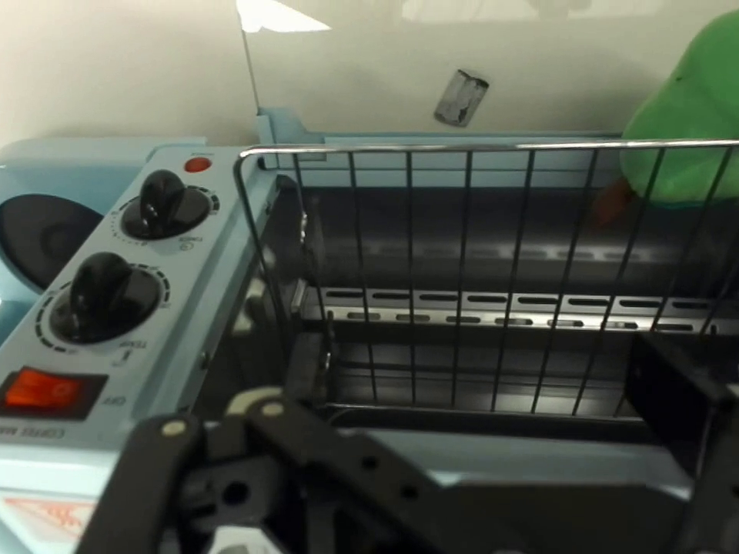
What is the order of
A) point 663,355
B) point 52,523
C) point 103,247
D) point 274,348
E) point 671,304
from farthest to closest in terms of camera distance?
point 671,304
point 274,348
point 103,247
point 52,523
point 663,355

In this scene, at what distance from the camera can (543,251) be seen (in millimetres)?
324

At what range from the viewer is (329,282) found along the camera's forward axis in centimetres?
34.5

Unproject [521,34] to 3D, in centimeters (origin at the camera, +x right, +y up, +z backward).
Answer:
(6.8, 10.9, -25.5)

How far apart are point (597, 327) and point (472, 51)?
0.544 feet

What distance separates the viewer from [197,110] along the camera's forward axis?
11.71 inches

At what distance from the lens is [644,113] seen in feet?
0.695

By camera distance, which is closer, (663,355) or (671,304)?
(663,355)

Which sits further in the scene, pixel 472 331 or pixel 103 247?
pixel 472 331

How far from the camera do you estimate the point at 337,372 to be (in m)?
0.359

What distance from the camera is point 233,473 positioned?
11.3 cm

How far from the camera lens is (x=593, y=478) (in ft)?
0.510

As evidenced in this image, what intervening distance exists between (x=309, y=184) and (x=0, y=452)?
0.173m

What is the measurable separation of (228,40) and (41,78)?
108mm

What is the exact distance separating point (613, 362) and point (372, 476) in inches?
10.97

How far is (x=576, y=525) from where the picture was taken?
8.7cm

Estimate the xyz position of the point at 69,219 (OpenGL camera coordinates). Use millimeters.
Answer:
(-162, 31, -304)

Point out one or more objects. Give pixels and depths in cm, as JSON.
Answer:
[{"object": "knobs", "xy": [101, 300], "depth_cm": 19.7}]
